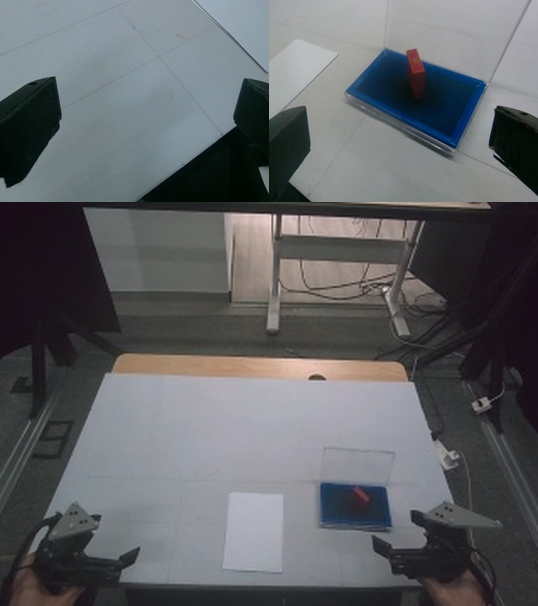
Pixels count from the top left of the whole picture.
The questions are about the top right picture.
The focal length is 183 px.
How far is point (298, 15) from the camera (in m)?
0.381
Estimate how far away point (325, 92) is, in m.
0.246
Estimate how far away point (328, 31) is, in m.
0.328
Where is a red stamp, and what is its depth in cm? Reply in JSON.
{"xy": [415, 74], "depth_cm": 16.4}
